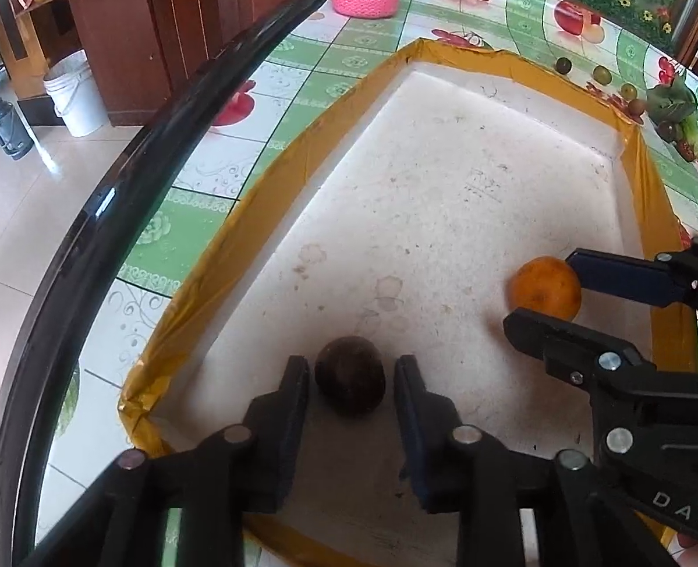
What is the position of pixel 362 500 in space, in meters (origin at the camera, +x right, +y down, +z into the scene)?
(0.005, 0.076, 0.109)

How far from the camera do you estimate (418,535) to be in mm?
102

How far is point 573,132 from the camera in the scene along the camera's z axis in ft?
0.71

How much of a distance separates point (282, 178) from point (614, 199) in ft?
0.73

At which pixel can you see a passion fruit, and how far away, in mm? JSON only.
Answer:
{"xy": [350, 376], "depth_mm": 109}

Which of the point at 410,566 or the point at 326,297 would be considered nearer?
the point at 410,566

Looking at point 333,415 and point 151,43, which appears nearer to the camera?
point 333,415

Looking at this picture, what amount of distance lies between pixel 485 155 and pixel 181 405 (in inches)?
8.25

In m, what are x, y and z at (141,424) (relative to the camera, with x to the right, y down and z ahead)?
(-0.059, 0.040, 0.084)

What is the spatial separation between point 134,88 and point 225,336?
1.53 metres

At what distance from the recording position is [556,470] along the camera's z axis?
61 mm

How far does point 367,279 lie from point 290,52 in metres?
0.22

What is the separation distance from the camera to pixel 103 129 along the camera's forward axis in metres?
1.30

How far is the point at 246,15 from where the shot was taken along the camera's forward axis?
989 millimetres

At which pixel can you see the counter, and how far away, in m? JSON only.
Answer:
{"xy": [215, 163], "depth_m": 0.183}

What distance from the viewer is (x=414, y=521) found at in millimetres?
105

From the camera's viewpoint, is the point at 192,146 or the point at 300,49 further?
the point at 300,49

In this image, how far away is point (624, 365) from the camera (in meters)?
0.08

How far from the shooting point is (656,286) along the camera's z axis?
10.2 centimetres
